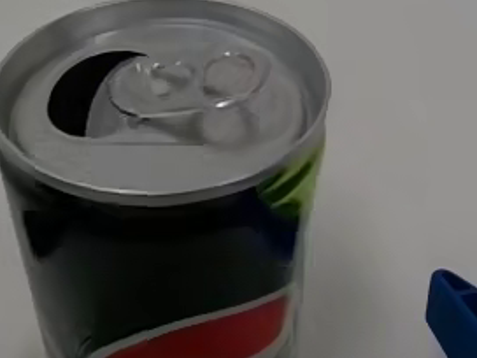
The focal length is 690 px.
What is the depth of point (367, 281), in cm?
20.0
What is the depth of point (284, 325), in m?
0.116
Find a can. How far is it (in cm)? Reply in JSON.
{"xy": [167, 257], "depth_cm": 9.3}
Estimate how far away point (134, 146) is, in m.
0.098
